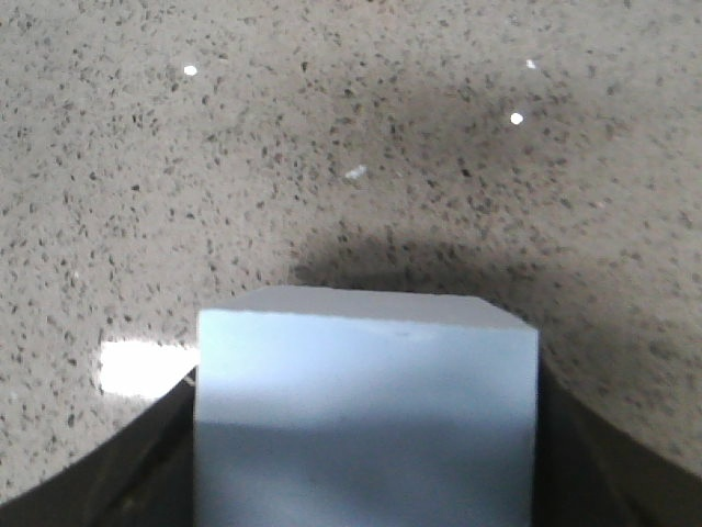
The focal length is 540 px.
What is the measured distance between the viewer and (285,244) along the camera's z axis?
171mm

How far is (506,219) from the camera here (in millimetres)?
170

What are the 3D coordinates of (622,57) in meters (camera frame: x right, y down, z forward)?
(0.087, -0.061, 0.172)

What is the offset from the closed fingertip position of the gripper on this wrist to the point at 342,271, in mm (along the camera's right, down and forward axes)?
(-5, -25, 54)

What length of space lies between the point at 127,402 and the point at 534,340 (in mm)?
132

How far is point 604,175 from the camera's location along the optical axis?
17.1cm

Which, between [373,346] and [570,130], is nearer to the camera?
[373,346]

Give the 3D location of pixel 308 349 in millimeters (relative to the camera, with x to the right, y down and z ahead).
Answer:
(-6, 16, 89)

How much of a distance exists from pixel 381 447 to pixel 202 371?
0.032m

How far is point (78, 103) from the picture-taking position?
0.174m

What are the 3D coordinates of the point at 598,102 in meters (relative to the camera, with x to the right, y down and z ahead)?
(0.079, -0.047, 0.172)

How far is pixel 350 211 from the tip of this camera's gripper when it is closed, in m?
0.070

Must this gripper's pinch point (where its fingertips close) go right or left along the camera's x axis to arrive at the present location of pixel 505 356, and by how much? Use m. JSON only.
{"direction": "right", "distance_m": 0.023}

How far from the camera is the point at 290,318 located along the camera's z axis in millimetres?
89

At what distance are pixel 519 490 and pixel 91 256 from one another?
142 mm

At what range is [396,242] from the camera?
6.71 inches

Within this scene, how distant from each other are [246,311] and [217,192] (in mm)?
90

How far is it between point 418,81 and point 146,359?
12.3 centimetres

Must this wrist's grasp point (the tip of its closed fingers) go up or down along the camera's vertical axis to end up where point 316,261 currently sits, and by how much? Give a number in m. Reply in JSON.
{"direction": "up", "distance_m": 0.028}

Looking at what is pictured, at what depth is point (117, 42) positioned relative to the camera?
0.573ft

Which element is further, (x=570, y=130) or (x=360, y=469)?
(x=570, y=130)

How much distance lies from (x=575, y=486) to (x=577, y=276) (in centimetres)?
10.4

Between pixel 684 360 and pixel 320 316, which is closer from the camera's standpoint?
pixel 320 316

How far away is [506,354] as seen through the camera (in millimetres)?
88

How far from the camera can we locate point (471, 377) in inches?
3.46
